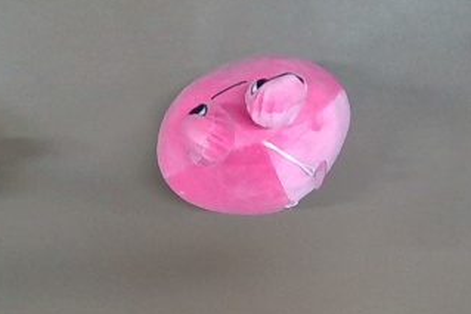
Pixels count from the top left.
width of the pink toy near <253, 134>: 6.8 inches
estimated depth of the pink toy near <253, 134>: 18.9 inches
